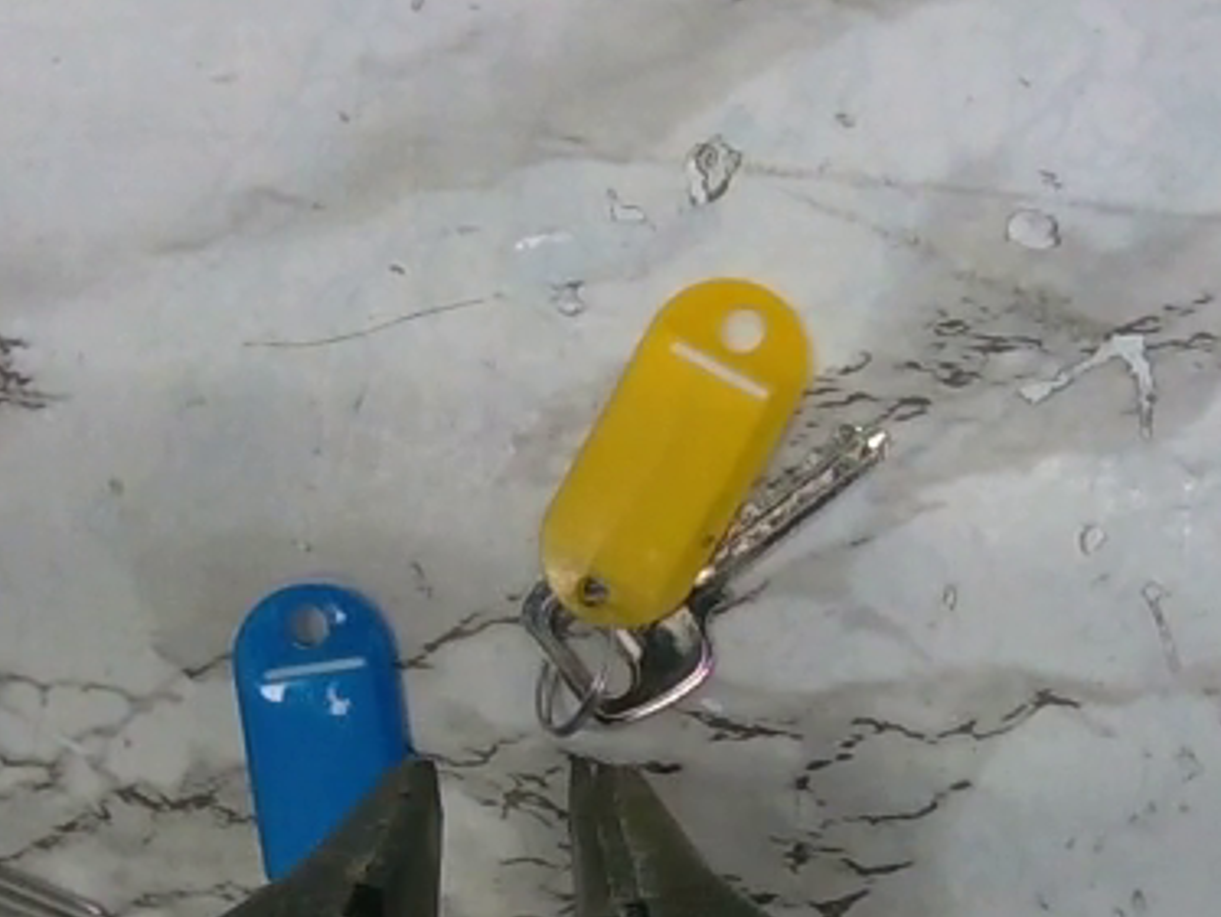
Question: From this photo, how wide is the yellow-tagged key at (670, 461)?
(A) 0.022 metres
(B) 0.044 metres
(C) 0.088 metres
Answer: (A) 0.022 metres

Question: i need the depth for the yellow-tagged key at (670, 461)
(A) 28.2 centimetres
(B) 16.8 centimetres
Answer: (B) 16.8 centimetres

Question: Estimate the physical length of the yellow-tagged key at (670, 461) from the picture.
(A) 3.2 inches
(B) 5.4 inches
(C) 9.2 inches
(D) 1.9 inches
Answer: (D) 1.9 inches

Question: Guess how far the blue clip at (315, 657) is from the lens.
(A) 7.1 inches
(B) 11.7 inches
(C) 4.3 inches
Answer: (A) 7.1 inches

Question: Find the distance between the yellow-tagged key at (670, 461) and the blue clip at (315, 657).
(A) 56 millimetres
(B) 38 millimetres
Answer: (A) 56 millimetres

